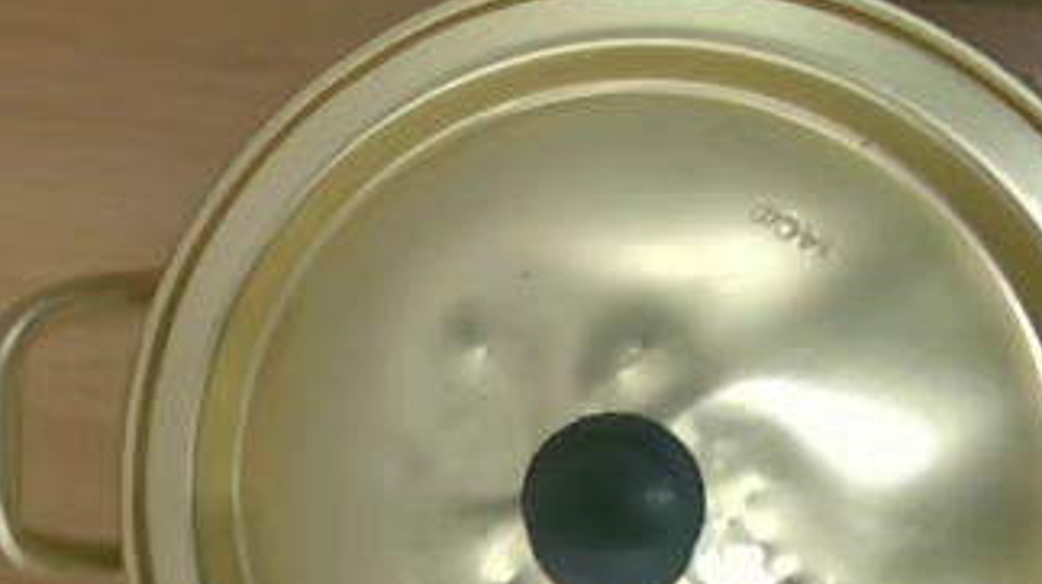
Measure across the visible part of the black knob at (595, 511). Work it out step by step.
Physical size ≈ 2.7 cm
Edge pixels: (521, 511), (704, 511)
Size in pixels = 704 − 521 = 183 px
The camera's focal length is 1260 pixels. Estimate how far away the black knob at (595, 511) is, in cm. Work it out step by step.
Distance from the camera = focal length × physical size ÷ size in pixels = 1260 × 2.7 ÷ 183 = 18.6 cm
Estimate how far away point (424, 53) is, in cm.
20.3
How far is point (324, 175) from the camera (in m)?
0.208
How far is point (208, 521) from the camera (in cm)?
21.9
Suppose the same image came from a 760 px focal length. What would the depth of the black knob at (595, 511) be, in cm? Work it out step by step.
Distance from the camera = focal length × physical size ÷ size in pixels = 760 × 2.7 ÷ 183 = 11.2 cm
